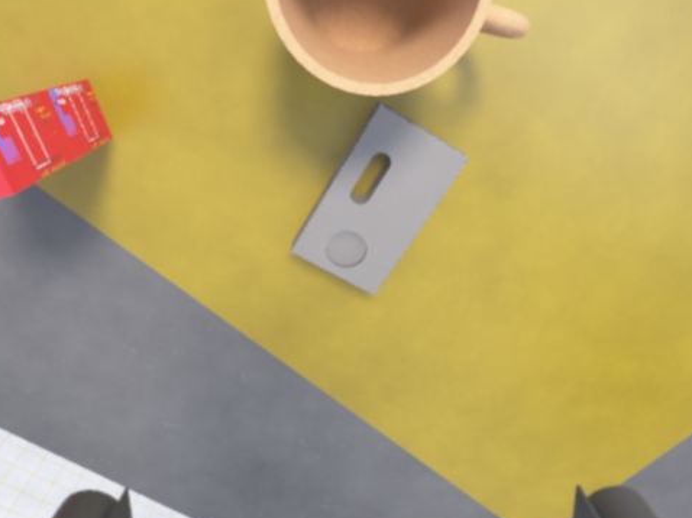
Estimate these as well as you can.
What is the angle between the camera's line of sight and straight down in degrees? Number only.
25
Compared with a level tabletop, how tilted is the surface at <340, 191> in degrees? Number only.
0
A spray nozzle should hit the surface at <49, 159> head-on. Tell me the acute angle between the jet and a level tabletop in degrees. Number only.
0
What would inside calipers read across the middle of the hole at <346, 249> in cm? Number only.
2.7
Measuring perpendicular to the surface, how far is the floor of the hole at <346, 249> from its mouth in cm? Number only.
0.5
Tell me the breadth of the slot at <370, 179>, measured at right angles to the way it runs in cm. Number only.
1.3
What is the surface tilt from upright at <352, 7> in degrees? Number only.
90
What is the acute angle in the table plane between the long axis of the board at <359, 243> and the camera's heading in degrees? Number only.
34
